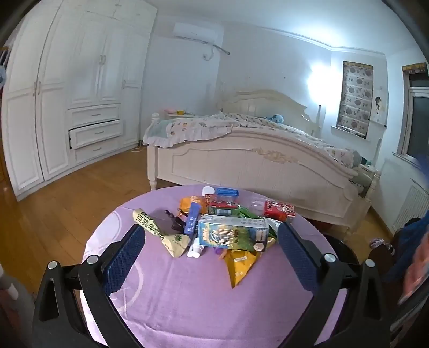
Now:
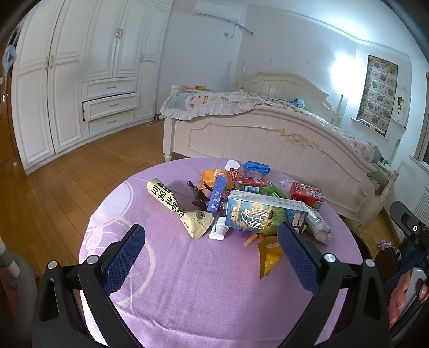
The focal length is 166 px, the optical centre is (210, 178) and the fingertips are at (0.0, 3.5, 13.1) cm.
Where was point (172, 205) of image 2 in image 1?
[154, 231]
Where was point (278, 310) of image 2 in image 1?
[252, 314]
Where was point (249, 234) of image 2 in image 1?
[221, 250]
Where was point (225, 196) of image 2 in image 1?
[199, 220]
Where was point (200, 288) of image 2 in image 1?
[182, 297]
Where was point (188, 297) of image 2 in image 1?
[172, 304]
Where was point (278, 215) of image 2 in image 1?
[242, 233]
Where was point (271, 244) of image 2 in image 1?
[238, 257]
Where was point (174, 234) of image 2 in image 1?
[158, 254]
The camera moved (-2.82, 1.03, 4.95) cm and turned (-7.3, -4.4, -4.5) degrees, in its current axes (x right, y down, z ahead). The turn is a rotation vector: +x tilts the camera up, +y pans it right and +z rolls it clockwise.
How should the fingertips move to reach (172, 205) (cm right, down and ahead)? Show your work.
Same point in image 1: (154, 231)
Lens distortion: small
With the camera's turn undone = (154, 231) rotated by (7.3, 4.4, 4.5) degrees = (166, 204)
Disparity in x = 166 - 172 = -6 px, too small to triangulate
Depth ≈ 26.1 cm
Right of the camera ≈ -6.2 cm
Down from the camera ≈ 4.3 cm
From the fingertips = (right, down, depth) - fingertips = (-6.2, 4.3, 26.1) - (0.0, 3.5, 13.1) = (-6.2, 0.8, 13.0) cm
Is that point where the fingertips would close? no
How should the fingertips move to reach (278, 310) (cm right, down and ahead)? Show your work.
Same point in image 1: (252, 314)
Lens distortion: too large to triangulate
Depth ≈ 15.8 cm
Right of the camera ≈ 9.2 cm
Down from the camera ≈ 18.0 cm
From the fingertips = (right, down, depth) - fingertips = (9.2, 18.0, 15.8) - (0.0, 3.5, 13.1) = (9.2, 14.5, 2.7) cm
Is that point where the fingertips would close? no
